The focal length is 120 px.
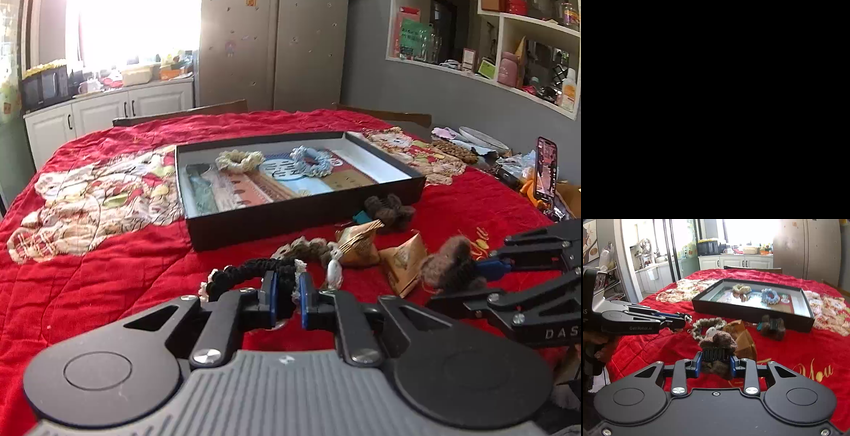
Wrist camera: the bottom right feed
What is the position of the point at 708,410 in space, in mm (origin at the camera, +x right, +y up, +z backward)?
(-3, -37, -44)

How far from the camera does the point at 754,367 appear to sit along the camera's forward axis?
0.267 ft

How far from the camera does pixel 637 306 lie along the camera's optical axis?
7.99 inches

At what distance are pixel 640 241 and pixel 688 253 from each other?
7.618 ft

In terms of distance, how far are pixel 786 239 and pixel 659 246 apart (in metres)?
3.438

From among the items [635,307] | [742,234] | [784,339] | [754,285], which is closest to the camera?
[635,307]

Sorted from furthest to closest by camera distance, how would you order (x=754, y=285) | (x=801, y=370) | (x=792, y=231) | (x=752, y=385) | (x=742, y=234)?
(x=742, y=234), (x=792, y=231), (x=754, y=285), (x=801, y=370), (x=752, y=385)

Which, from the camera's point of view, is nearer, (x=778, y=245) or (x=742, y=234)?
(x=778, y=245)

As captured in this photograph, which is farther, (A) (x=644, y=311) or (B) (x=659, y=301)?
(B) (x=659, y=301)

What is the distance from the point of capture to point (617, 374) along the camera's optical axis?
183mm

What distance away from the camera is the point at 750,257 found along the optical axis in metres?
1.662

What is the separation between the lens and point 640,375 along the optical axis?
0.065m

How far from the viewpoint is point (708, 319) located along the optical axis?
31.6 cm

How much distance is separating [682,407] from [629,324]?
126mm

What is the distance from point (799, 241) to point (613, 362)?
1.716m

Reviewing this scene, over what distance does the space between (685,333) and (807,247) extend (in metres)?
1.544

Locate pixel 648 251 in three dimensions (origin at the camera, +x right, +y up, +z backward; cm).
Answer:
(-213.1, 229.7, -297.4)

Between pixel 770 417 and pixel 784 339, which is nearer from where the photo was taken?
pixel 770 417

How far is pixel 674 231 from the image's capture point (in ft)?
5.178

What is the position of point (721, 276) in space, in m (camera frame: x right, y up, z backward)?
(0.028, 0.261, -0.650)

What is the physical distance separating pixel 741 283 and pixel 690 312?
23.5 cm

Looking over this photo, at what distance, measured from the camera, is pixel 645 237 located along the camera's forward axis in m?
2.761

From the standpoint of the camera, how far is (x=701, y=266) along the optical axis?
2.195 meters
